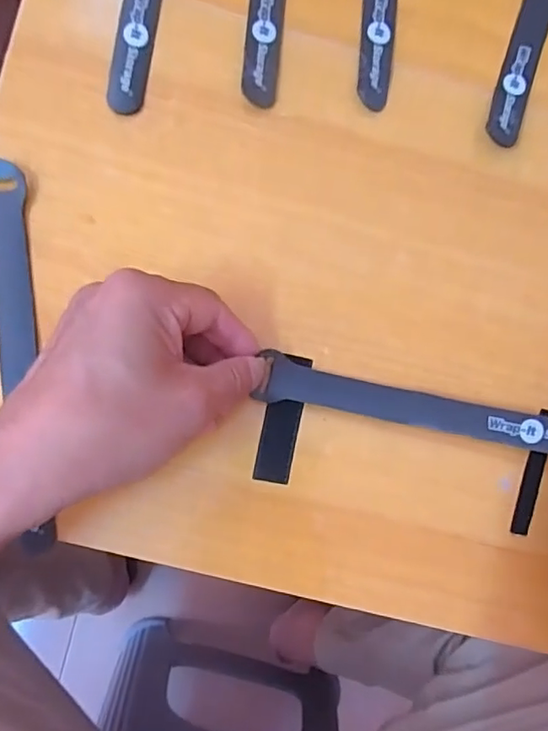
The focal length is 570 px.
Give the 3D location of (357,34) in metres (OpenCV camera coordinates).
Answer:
(0.047, -0.180, 0.340)

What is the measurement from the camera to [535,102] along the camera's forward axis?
1.110 ft

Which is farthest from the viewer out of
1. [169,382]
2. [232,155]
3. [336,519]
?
[232,155]

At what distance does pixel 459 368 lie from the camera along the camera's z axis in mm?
313

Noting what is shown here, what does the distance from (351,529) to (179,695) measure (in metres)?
0.422

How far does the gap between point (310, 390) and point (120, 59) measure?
0.665ft

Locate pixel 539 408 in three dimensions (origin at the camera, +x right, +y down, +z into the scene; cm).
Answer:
(15.0, 2.5, 31.3)

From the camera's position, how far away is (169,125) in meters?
0.329

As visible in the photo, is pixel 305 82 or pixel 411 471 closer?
pixel 411 471

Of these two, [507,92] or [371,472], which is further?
[507,92]

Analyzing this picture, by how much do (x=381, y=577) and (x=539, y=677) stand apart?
17.0 centimetres

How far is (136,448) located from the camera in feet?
0.730

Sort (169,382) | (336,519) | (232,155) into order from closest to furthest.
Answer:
(169,382)
(336,519)
(232,155)

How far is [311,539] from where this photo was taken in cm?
29.4

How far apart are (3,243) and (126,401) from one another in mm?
146

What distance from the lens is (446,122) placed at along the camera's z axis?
13.11 inches

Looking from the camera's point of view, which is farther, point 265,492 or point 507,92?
point 507,92

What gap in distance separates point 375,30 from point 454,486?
25.5 cm

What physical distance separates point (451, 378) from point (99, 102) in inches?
9.53

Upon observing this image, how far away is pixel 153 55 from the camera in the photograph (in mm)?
332

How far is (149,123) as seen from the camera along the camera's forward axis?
12.94 inches

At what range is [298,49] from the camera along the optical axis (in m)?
0.338

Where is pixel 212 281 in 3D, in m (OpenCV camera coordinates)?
(-0.032, -0.043, 0.315)
